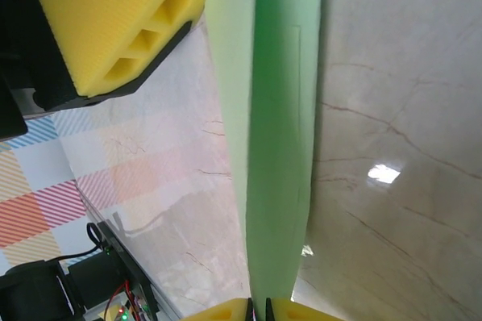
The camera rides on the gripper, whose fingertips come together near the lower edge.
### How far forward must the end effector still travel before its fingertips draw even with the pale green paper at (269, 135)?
0.9 cm

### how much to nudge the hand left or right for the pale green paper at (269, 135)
Right: 0.2 cm

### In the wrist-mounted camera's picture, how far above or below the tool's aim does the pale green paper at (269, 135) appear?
Up: 5.1 cm

